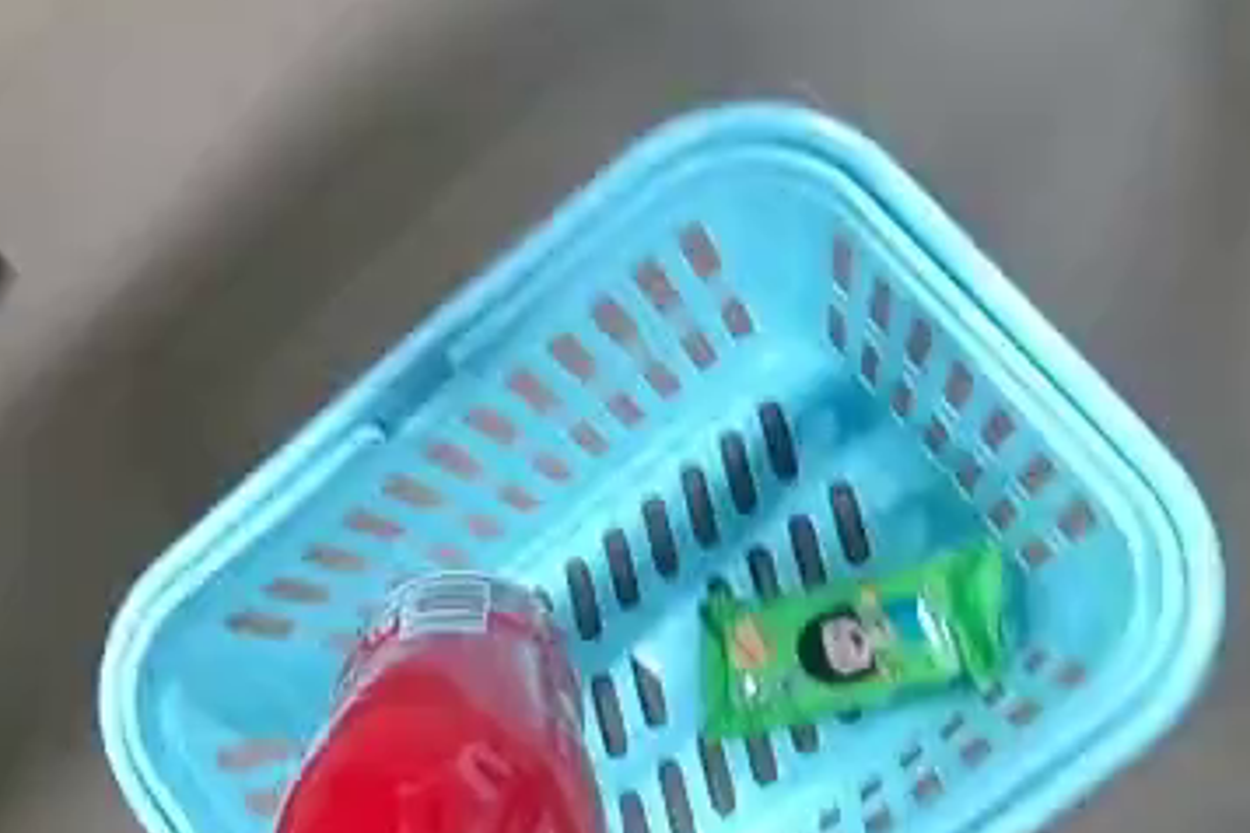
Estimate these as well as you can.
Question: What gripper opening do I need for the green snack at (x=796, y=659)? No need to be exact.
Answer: It measures about 0.05m.

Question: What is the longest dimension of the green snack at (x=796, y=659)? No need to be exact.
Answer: Roughly 0.12m.

